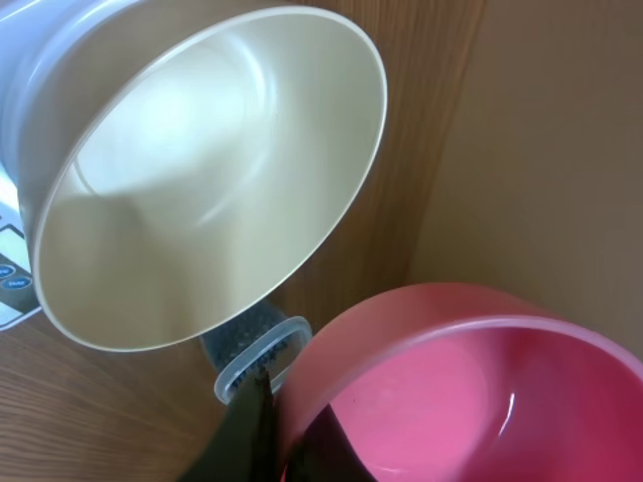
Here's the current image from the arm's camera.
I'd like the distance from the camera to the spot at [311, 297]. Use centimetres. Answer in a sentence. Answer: The camera is 61.9 centimetres from the spot at [311, 297].
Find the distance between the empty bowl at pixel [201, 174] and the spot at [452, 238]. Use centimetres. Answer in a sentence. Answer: I get 51.4 centimetres.
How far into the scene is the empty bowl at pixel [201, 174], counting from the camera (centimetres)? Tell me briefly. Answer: 24.2 centimetres or so.
